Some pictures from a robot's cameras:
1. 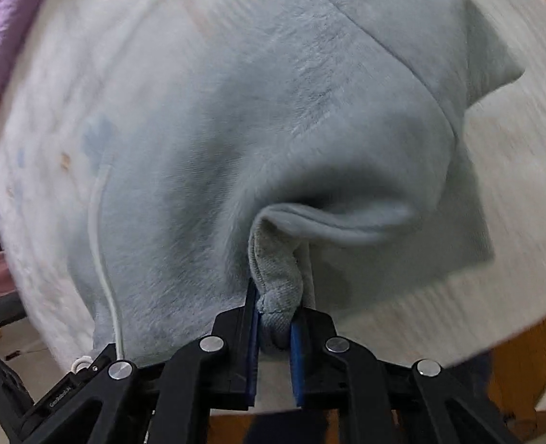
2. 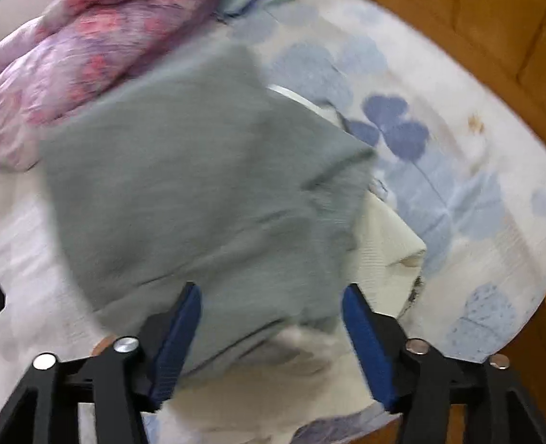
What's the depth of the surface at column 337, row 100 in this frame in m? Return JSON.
{"estimate_m": 0.424}
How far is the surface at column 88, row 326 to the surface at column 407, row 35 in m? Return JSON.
{"estimate_m": 0.745}
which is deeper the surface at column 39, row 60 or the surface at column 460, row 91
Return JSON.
{"estimate": "surface at column 39, row 60"}
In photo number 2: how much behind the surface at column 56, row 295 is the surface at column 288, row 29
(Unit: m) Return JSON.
{"estimate_m": 0.160}
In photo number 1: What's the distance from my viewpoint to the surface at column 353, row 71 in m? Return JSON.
{"estimate_m": 0.133}
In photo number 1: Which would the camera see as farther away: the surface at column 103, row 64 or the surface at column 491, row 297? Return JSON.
{"estimate": "surface at column 103, row 64"}
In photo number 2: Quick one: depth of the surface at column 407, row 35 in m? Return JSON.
{"estimate_m": 0.450}
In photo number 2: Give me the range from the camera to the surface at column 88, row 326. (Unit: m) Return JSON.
{"estimate_m": 0.343}
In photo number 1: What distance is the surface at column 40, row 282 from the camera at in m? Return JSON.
{"estimate_m": 0.460}
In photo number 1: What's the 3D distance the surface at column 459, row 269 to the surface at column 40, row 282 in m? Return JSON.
{"estimate_m": 0.676}
